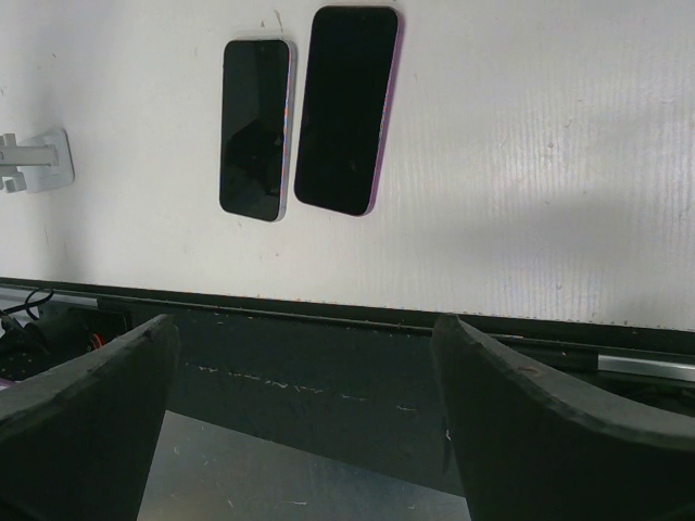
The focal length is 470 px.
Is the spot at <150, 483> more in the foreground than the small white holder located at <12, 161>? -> No
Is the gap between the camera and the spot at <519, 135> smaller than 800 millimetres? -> Yes
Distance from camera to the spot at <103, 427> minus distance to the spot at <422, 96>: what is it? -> Roughly -236 millimetres
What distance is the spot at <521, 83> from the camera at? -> Roughly 300 millimetres
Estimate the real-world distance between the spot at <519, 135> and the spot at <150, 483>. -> Roughly 591 millimetres
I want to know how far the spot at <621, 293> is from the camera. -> Roughly 297 millimetres
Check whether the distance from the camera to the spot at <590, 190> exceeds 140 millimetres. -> Yes
